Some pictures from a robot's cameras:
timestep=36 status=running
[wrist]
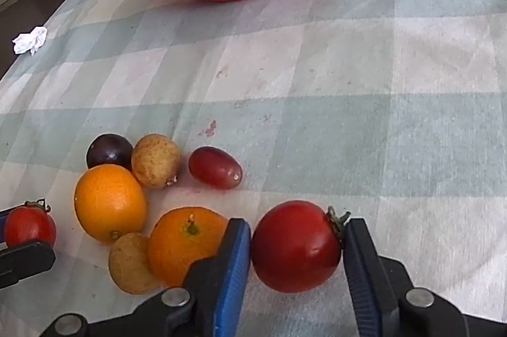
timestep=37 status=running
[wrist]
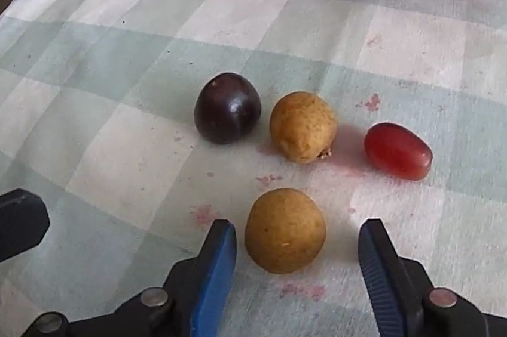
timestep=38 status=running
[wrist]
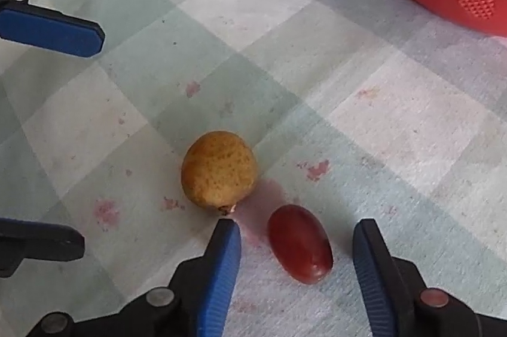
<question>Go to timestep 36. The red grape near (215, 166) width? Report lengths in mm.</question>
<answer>Around 18 mm, I'd say.</answer>
